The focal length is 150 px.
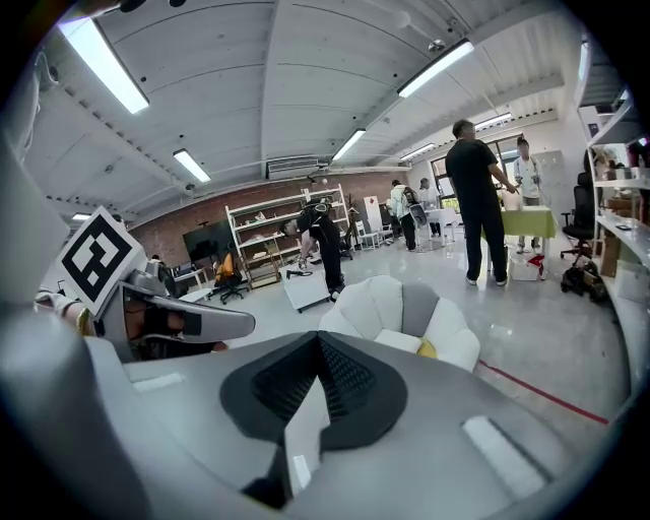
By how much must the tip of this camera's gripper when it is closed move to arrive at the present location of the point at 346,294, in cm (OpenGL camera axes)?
(15.1, -16.9, -79.6)

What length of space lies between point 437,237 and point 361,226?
212.8 centimetres

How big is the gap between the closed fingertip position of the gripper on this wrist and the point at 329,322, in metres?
0.741

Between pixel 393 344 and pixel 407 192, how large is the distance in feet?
10.017

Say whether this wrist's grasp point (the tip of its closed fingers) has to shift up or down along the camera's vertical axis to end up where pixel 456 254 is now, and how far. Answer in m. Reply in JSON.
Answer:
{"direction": "up", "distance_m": 0.101}

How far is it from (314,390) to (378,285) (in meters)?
0.799

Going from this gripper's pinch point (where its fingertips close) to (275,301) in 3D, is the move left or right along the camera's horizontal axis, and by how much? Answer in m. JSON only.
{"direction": "left", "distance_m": 0.759}

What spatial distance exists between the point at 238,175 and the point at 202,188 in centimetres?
103.2

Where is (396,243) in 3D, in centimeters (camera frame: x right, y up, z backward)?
(207.5, 39.0, -407.5)

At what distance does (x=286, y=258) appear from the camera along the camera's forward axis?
401.5 cm

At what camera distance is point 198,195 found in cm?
332.5

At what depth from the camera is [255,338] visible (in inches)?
59.58

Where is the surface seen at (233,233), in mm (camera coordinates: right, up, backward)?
(-2103, 563, -3288)

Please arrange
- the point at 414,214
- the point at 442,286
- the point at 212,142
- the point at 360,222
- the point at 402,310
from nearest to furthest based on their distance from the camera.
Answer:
1. the point at 402,310
2. the point at 442,286
3. the point at 212,142
4. the point at 414,214
5. the point at 360,222

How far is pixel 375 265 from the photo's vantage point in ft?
9.561

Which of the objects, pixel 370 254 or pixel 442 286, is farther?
pixel 370 254

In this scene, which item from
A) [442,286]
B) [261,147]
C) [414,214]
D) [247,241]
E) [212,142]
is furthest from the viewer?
[247,241]

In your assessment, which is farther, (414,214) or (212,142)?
(414,214)

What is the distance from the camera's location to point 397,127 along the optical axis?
2754 mm

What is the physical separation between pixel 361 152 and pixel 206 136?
3934mm

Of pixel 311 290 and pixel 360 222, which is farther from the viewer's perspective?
pixel 360 222

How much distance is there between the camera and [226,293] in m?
2.943

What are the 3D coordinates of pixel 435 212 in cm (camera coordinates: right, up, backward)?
(239.4, 94.6, -278.8)

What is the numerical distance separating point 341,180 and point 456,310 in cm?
483.5

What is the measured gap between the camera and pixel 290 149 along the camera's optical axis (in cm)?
303.4

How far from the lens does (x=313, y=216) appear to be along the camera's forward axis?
67.69 inches

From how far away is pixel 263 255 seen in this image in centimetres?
334.9
